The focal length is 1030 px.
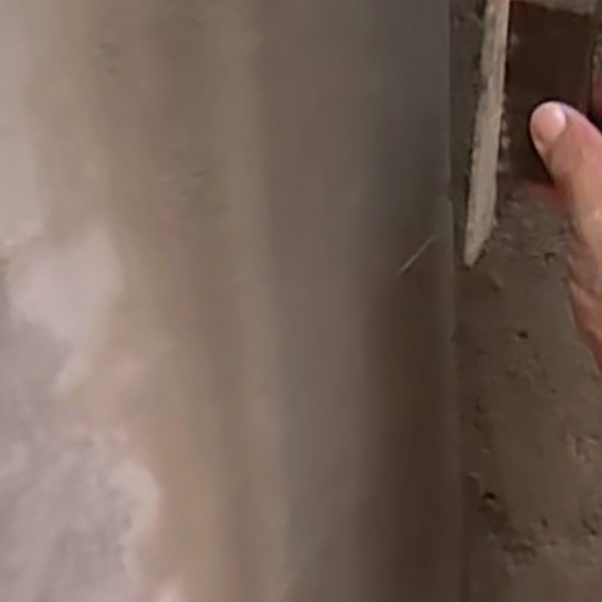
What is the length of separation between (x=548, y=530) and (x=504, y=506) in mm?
31

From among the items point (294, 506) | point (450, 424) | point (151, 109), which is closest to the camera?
point (151, 109)

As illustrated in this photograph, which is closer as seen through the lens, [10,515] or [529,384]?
[10,515]

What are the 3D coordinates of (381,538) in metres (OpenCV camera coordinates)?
(0.047, 0.133, 0.604)

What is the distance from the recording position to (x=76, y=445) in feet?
1.255

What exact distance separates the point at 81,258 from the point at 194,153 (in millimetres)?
52

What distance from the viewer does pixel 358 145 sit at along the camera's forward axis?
432 millimetres

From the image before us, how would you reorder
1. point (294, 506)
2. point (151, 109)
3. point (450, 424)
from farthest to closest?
point (450, 424)
point (294, 506)
point (151, 109)

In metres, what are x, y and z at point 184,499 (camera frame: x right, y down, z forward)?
(-0.046, 0.080, 0.449)

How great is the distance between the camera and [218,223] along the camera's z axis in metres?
0.388

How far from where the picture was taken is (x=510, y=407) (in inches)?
23.23

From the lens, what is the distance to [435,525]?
646 millimetres

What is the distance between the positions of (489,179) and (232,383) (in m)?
0.135

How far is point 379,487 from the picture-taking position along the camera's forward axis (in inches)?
22.79

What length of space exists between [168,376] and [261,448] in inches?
3.41

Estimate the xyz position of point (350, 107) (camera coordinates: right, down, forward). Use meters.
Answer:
(0.020, -0.079, 0.415)

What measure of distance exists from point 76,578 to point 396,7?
25.0cm

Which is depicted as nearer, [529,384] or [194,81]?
[194,81]

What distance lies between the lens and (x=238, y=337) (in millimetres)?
426

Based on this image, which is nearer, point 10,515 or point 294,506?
point 10,515

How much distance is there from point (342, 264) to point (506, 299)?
0.405 feet

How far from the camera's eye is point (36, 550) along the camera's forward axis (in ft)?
1.280

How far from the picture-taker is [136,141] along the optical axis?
341 mm
